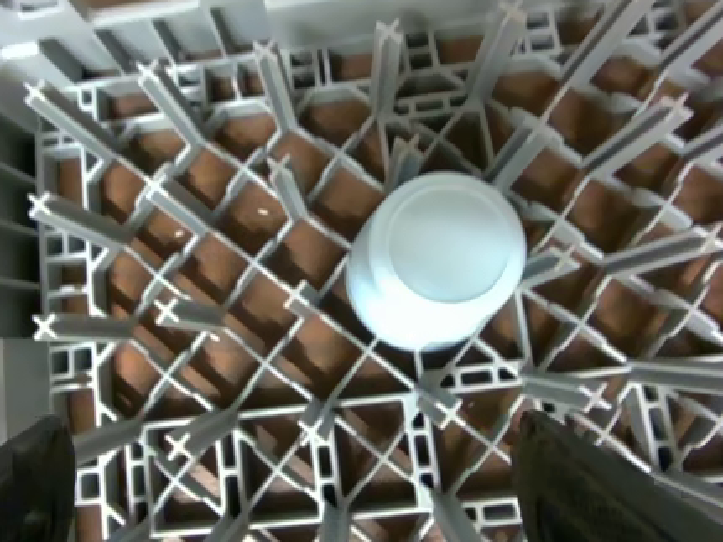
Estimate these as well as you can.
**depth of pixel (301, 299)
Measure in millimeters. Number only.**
281

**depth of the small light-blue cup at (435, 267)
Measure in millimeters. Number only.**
199

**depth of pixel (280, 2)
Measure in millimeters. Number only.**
269

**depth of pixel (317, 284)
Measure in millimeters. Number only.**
304

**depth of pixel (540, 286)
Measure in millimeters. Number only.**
301

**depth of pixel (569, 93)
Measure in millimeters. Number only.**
311

